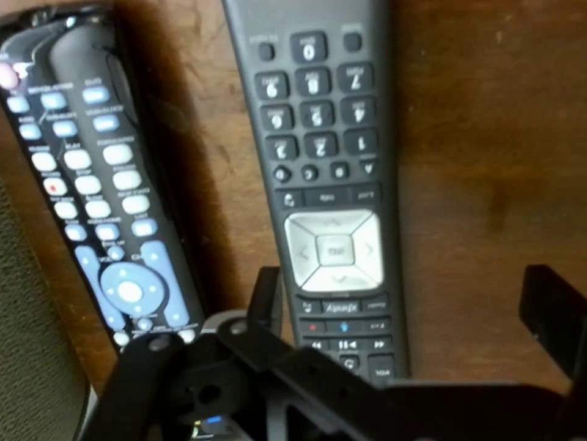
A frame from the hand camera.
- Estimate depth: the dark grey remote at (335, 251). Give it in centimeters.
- Roughly 16.2 cm
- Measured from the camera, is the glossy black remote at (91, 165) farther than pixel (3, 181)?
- No
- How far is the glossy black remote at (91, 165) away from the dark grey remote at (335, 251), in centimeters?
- Roughly 9.1 cm
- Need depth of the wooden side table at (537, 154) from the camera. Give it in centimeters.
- Roughly 15.8 cm
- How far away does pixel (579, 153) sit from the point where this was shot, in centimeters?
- Roughly 15.6 cm
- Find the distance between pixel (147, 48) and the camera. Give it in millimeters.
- Roughly 165 mm
